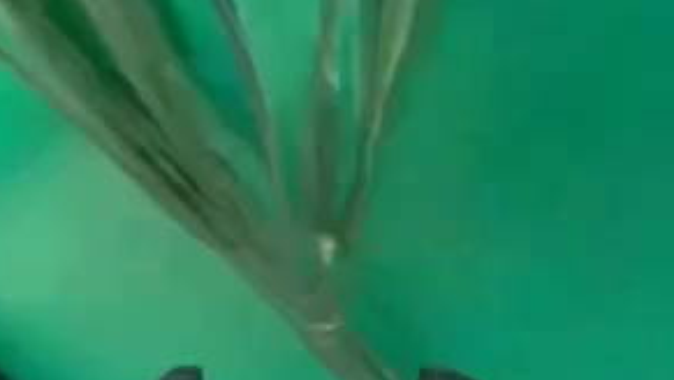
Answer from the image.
the spot at pixel (334, 216) z distance from camera (mm): 135
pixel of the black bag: black bag not found
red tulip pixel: not visible
leafy green stem (x, y): (292, 244)
point-to-point distance the spot at pixel (385, 246)–the spot at pixel (550, 98) (mm): 38
